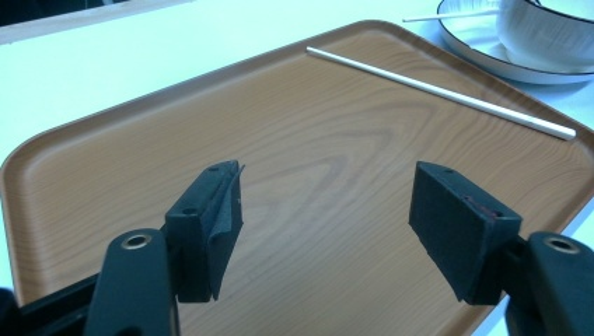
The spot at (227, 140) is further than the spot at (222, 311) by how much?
3.0 inches

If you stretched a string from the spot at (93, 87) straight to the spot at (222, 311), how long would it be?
9.4 inches

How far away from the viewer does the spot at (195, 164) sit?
8.7 inches

